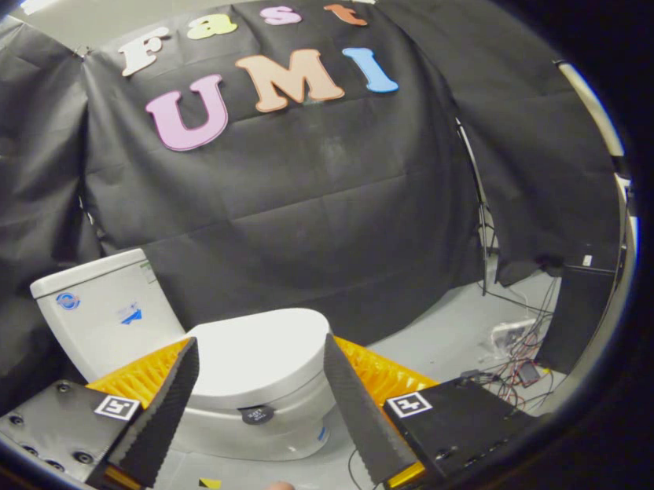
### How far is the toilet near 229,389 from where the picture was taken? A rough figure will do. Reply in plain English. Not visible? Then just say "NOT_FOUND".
Roughly 0.25m.

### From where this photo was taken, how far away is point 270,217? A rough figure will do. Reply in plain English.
Depth: 0.80m.

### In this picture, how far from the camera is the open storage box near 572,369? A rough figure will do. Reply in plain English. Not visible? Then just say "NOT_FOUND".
NOT_FOUND

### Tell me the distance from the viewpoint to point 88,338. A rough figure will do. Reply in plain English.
Somewhere near 0.32m.

